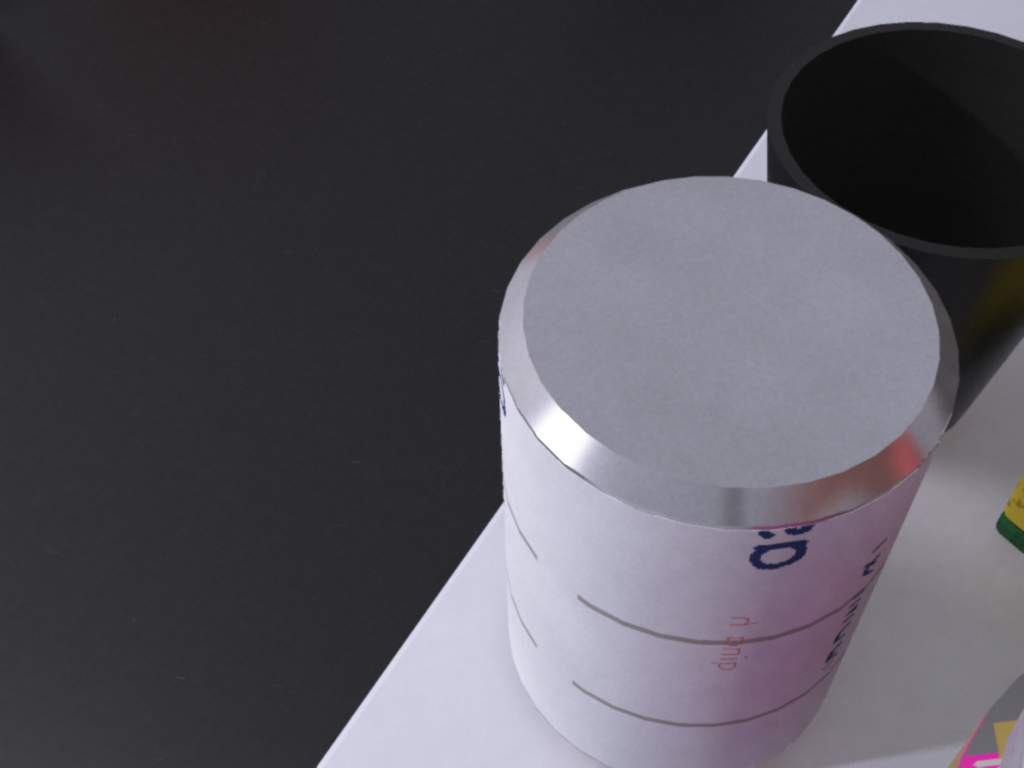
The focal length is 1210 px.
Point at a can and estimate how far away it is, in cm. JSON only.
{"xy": [707, 460], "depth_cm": 17.7}
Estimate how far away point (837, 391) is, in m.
0.184
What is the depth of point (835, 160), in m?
0.308
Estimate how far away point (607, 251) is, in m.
0.204
